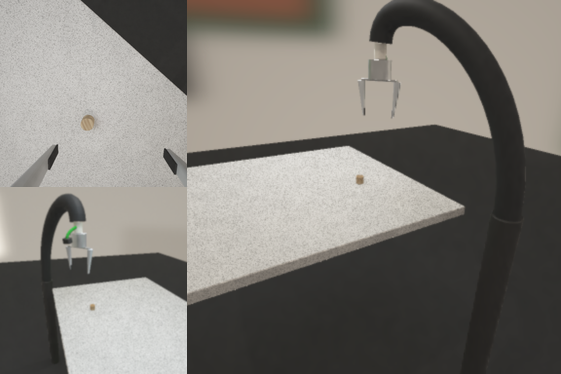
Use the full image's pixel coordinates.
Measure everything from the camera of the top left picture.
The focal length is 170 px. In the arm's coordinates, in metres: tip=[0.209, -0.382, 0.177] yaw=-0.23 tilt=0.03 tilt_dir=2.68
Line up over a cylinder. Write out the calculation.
Cylinder: pixel (87, 123)
Going straight down, the gripper lands at: (108, 98)
Offset right in the image ~ -0.048 m
Offset up in the image ~ -0.054 m
Image right, in the arm's axes = (cos(yaw), sin(yaw)) = (cos(-0.23), sin(-0.23)) = (0.974, -0.228)
Image up, in the arm's axes = (-sin(yaw), cos(yaw)) = (0.228, 0.974)
Move = offset right * image right + offset up * image up = -0.048 * (0.974, -0.228) + (-0.054) * (0.228, 0.974) = (-0.059, -0.042) m
New position = tip + move = (0.209, -0.382) + (-0.059, -0.042) = (0.150, -0.424) m
Length of the move = sqrt((-0.059)**2 + (-0.042)**2) = 0.072 m
Lined up to begin with (within 0.02 m)? 0.072 >= 0.02, so no
